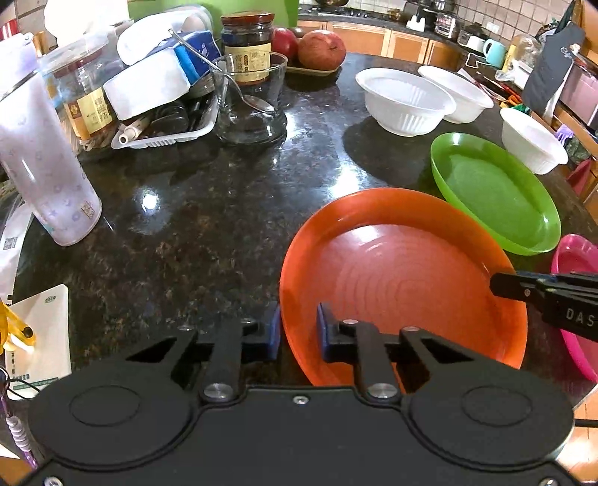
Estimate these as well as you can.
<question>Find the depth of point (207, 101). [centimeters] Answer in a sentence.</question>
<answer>Point (207, 101) lies at roughly 29.8cm from the camera.</answer>
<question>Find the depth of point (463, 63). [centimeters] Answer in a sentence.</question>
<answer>Point (463, 63) lies at roughly 177.8cm from the camera.</answer>
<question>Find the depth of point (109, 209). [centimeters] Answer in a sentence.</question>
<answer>Point (109, 209) lies at roughly 22.4cm from the camera.</answer>
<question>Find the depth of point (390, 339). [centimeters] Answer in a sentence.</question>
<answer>Point (390, 339) lies at roughly 9.5cm from the camera.</answer>
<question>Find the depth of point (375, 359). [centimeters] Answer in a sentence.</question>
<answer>Point (375, 359) lies at roughly 7.4cm from the camera.</answer>
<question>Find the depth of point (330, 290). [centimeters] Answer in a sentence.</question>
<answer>Point (330, 290) lies at roughly 17.9cm from the camera.</answer>
